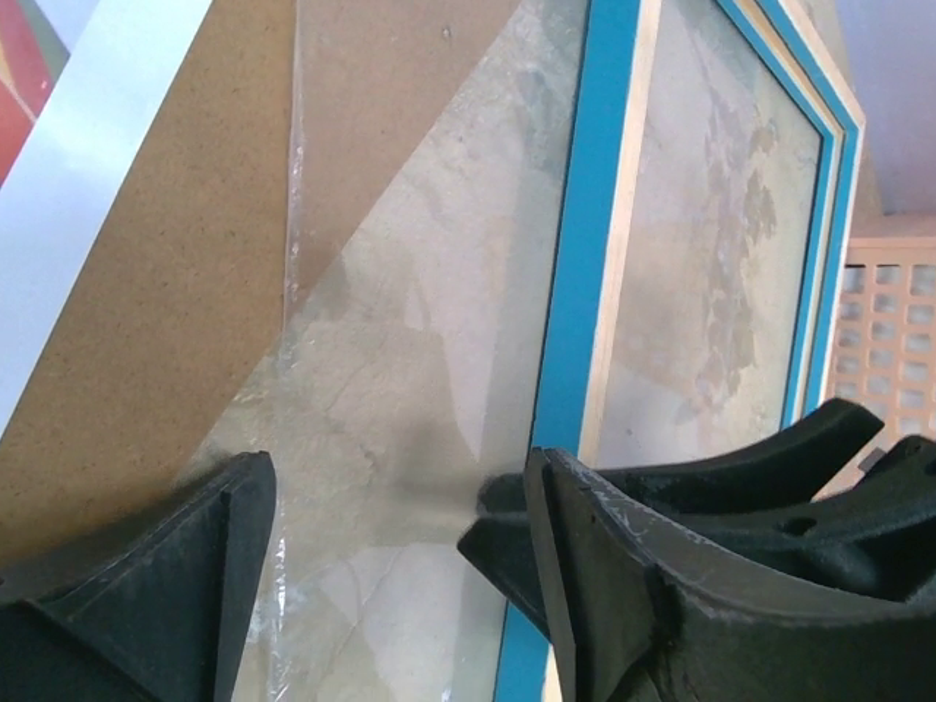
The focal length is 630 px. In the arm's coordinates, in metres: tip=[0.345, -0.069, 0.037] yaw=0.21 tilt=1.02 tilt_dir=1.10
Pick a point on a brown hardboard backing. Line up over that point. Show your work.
Brown hardboard backing: at (164, 335)
Going straight down, the gripper lands at: (327, 442)
Error right in the picture ≈ -0.044 m
Error up in the picture ≈ 0.031 m
Picture right, in the arm's axes = (cos(yaw), sin(yaw)) = (cos(0.21), sin(0.21)) = (0.978, 0.208)
Picture up, in the arm's axes = (-sin(yaw), cos(yaw)) = (-0.208, 0.978)
Move = error right * picture right + error up * picture up = -0.044 * (0.978, 0.208) + 0.031 * (-0.208, 0.978) = (-0.049, 0.021) m
Target = tip + move = (0.345, -0.069) + (-0.049, 0.021) = (0.296, -0.048) m
Length of the move = sqrt((-0.049)^2 + 0.021^2) = 0.053 m
Lined up to begin with (within 0.02 m)? 0.053 >= 0.02, so no
